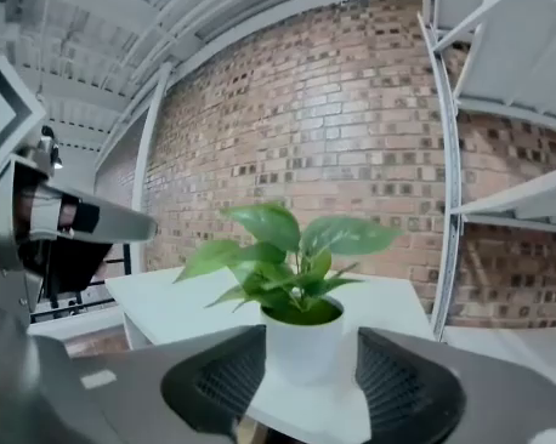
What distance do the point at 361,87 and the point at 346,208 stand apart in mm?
543

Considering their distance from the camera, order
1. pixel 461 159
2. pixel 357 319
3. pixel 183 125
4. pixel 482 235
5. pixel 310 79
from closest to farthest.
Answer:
pixel 357 319
pixel 482 235
pixel 461 159
pixel 310 79
pixel 183 125

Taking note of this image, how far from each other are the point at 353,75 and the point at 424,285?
36.91 inches

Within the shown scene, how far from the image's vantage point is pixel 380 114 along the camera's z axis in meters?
0.607

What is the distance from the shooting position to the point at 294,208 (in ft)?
2.624

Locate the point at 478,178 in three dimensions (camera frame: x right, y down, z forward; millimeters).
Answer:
(688, -172, 405)

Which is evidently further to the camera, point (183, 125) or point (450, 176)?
point (183, 125)

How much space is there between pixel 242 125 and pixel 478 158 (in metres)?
1.138

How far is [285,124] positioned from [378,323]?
0.891 meters

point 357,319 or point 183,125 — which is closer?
point 357,319

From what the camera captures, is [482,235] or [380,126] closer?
[482,235]

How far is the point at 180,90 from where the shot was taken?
5.103ft

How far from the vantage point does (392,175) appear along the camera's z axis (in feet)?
1.907

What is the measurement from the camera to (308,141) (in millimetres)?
776

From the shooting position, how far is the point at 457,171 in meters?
0.415

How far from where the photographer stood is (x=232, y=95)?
1.088 m

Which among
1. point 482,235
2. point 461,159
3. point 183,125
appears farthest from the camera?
point 183,125

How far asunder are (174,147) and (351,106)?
1.414 metres

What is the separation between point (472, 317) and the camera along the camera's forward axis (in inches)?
14.83

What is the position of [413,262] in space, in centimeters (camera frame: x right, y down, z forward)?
(47.2, 14.1, 52.5)

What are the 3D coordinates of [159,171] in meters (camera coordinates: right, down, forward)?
(-1.089, -0.462, 1.576)

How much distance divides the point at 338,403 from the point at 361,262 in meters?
0.565

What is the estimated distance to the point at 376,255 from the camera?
59.9 centimetres
